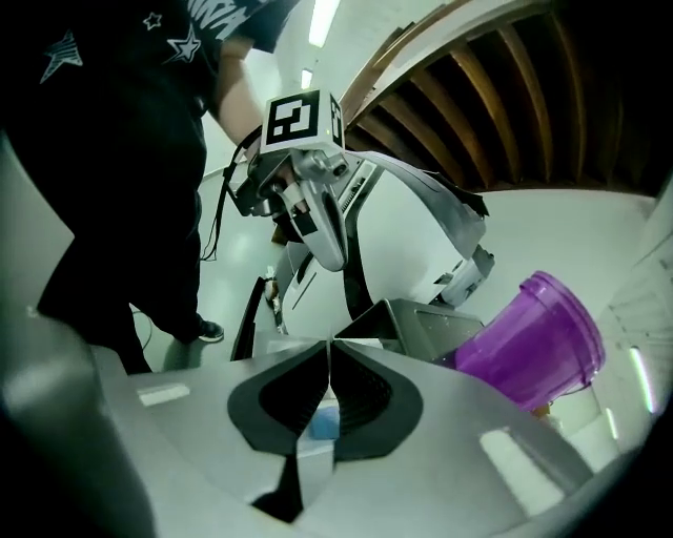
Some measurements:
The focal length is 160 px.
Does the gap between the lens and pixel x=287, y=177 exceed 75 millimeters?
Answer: yes
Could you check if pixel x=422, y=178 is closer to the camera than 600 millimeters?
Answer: yes
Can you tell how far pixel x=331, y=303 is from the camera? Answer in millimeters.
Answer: 529 millimeters, roughly.
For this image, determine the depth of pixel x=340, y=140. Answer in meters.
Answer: 0.148 meters.
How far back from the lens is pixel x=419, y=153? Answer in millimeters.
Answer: It's about 1204 millimeters away.
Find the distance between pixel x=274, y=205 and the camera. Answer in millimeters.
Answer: I'd say 175 millimeters.
